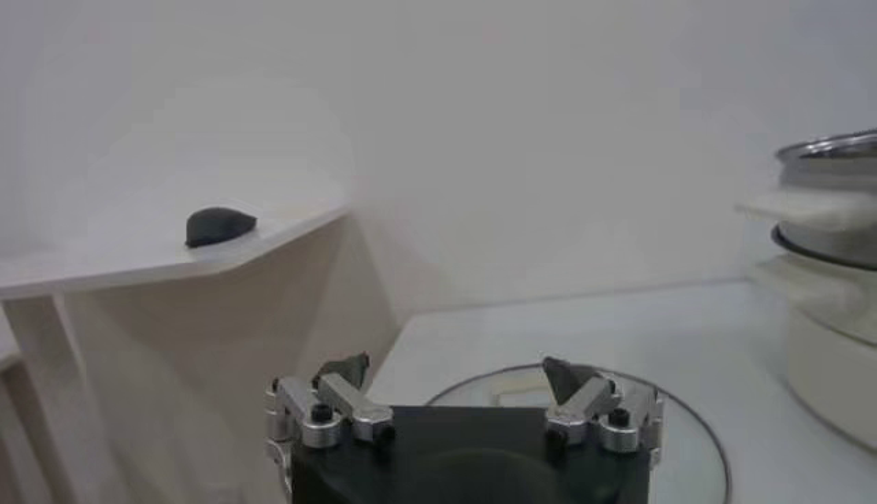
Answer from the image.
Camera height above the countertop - 29 cm
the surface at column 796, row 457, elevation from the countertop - 0 cm
